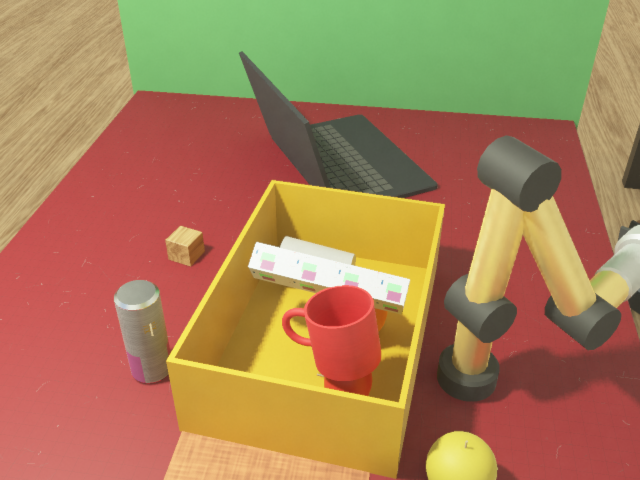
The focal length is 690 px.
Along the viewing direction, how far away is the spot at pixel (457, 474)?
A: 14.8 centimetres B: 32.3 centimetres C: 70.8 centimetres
C: 70.8 centimetres
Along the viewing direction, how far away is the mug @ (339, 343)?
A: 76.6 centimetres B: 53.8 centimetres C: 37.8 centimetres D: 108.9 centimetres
A: 76.6 centimetres
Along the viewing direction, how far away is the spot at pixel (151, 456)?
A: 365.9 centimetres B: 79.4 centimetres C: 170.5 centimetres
B: 79.4 centimetres
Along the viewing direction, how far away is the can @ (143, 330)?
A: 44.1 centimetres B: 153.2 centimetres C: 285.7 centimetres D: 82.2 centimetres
D: 82.2 centimetres
